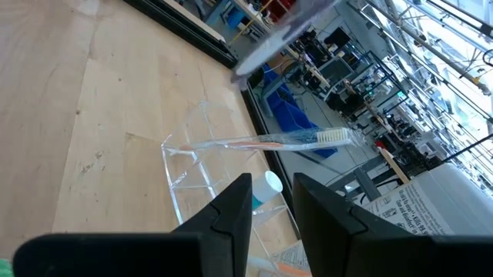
- In a straight line, how far is the holder at [192, 166] from the fingertips (inches)?
- 8.3 in
- Is the toothbrush at [269, 141] still farther away than 7.7 in along the line the tool tip is pointing?
- no
